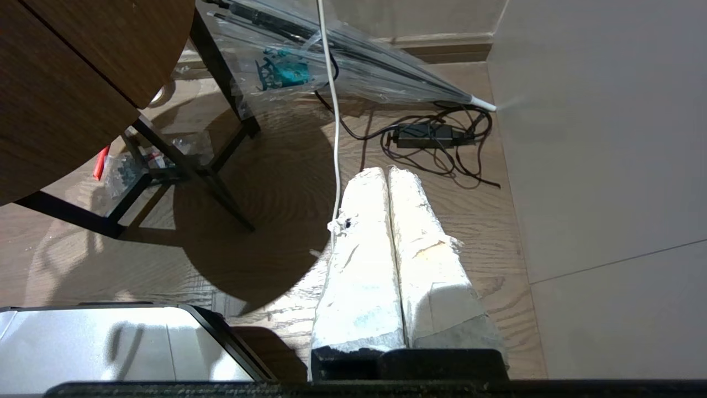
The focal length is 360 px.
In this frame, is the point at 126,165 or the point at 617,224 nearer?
the point at 617,224

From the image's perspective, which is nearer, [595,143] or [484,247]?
[595,143]

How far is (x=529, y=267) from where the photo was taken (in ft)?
2.089

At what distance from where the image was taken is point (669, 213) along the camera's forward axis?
34.2 cm

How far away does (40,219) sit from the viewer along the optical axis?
816 mm

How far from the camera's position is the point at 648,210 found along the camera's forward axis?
0.366 metres

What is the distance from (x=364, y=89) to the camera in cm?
74.4

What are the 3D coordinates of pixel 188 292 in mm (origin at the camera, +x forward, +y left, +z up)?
(738, 340, -193)

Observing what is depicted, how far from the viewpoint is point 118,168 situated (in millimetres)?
844

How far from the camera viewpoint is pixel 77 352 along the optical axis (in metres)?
0.441

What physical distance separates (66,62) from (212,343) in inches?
13.51

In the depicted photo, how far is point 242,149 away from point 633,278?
0.753m

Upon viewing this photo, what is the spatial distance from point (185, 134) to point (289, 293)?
46.9 centimetres

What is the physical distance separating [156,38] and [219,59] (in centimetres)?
31.9

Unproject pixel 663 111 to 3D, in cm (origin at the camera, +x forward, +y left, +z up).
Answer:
(34.2, -30.7, 8.7)

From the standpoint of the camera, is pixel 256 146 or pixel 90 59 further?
pixel 256 146

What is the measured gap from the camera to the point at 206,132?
2.830ft
